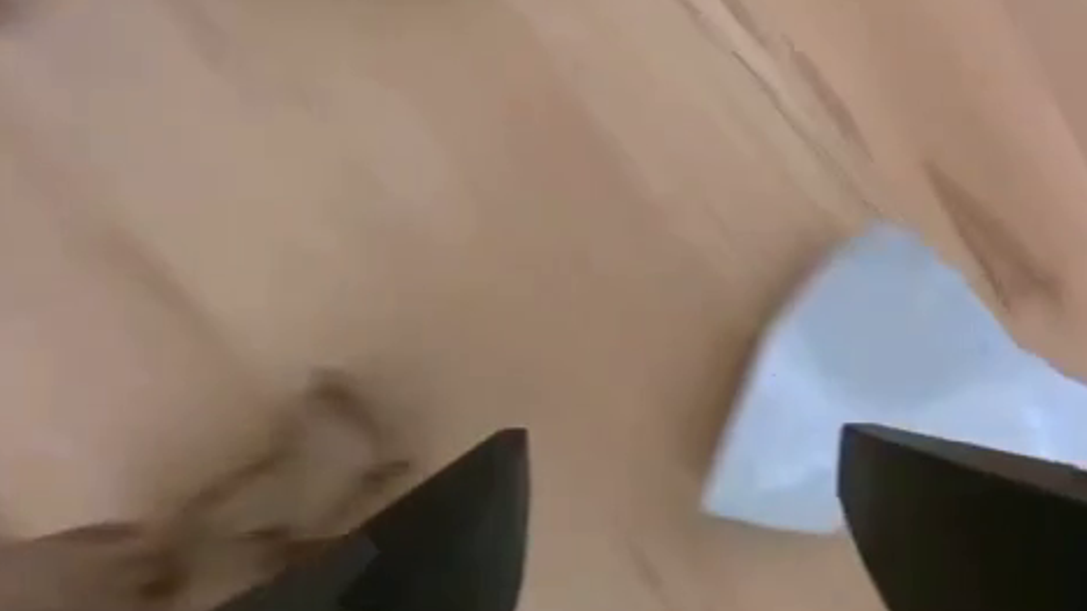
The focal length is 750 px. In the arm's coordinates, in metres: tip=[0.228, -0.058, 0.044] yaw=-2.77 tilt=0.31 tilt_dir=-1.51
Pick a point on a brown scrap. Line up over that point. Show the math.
Brown scrap: at (191, 519)
Where the gripper would land: (635, 394)
Offset right in the image ≈ -0.093 m
Offset up in the image ≈ -0.025 m
Image right, in the arm's axes = (cos(yaw), sin(yaw)) = (cos(-2.77), sin(-2.77)) = (-0.932, -0.363)
Image up, in the arm's axes = (-sin(yaw), cos(yaw)) = (0.363, -0.932)
Move = offset right × image right + offset up × image up = -0.093 × (-0.932, -0.363) + (-0.025) × (0.363, -0.932) = (0.078, 0.057) m
Goal = tip + move = (0.228, -0.058) + (0.078, 0.057) = (0.306, -0.001) m
Distance to move = √(0.078² + 0.057²) = 0.097 m
Lined up already (within 0.02 m)? 0.097 ≥ 0.02, so no
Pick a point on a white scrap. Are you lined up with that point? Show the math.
White scrap: at (913, 377)
Where the gripper would land: (635, 394)
Offset right in the image ≈ 0.061 m
Offset up in the image ≈ 0.003 m
Image right, in the arm's axes = (cos(yaw), sin(yaw)) = (cos(-2.77), sin(-2.77)) = (-0.932, -0.363)
Image up, in the arm's axes = (-sin(yaw), cos(yaw)) = (0.363, -0.932)
Move = offset right × image right + offset up × image up = 0.061 × (-0.932, -0.363) + 0.003 × (0.363, -0.932) = (-0.056, -0.025) m
Goal = tip + move = (0.228, -0.058) + (-0.056, -0.025) = (0.172, -0.083) m
Distance to move = √((-0.056)² + (-0.025)²) = 0.061 m
Lined up (within 0.02 m)? 0.061 ≥ 0.02, so no
